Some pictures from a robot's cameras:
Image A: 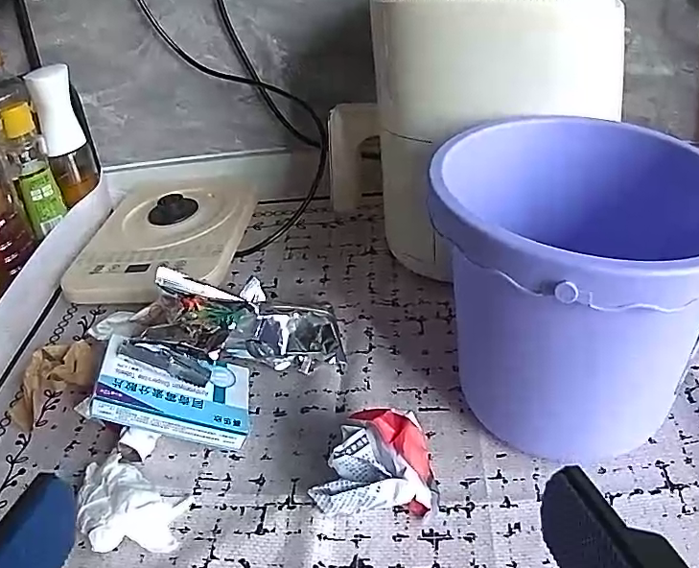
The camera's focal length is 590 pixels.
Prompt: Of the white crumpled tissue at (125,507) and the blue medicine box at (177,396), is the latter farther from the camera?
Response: yes

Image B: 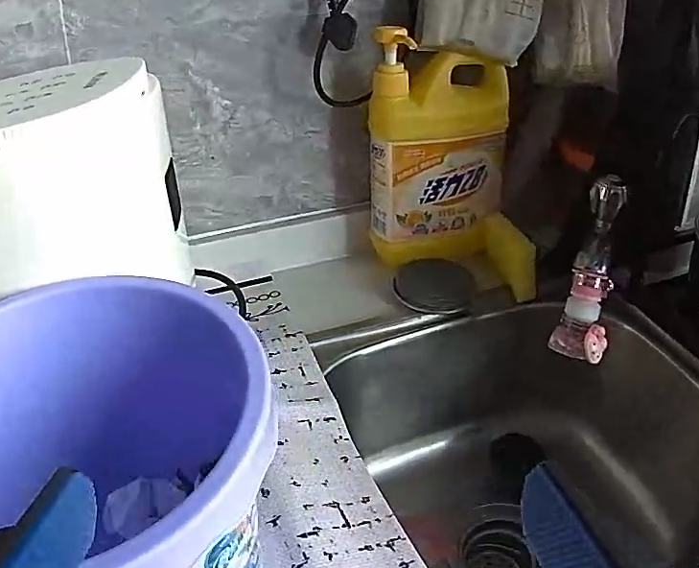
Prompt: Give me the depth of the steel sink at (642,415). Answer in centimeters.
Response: 51.9 centimeters

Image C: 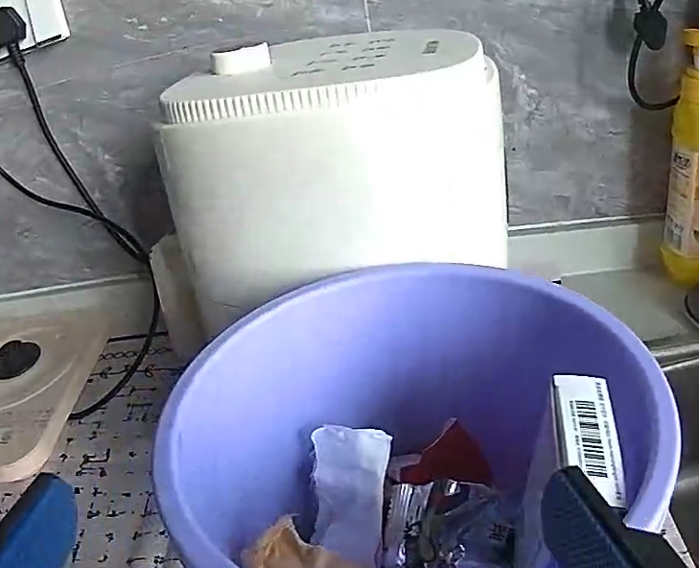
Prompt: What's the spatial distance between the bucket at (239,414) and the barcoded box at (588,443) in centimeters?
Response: 15.1 centimeters

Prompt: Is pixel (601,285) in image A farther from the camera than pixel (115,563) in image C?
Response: no

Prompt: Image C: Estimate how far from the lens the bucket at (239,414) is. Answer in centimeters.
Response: 25.9 centimeters

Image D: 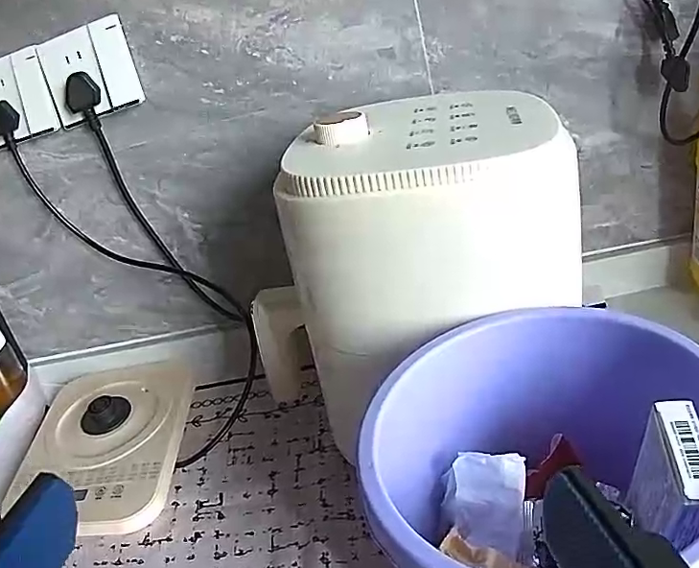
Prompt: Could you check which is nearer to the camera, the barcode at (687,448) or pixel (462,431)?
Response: the barcode at (687,448)

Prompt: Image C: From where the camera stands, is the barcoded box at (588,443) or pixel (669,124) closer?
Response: the barcoded box at (588,443)

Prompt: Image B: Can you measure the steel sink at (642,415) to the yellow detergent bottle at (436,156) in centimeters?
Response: 32.3 centimeters

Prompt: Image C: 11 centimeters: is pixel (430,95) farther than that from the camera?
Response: yes

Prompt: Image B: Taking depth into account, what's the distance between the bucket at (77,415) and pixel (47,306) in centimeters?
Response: 7.3 centimeters

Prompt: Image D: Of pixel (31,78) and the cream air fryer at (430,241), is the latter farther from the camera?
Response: no

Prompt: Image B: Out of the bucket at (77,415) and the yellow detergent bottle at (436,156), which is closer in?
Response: the bucket

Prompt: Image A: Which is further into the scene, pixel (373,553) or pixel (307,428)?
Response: pixel (307,428)

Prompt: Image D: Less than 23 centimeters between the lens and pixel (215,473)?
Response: no

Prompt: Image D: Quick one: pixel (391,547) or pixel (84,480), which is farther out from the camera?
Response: pixel (84,480)

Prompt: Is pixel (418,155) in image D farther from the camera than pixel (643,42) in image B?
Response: no

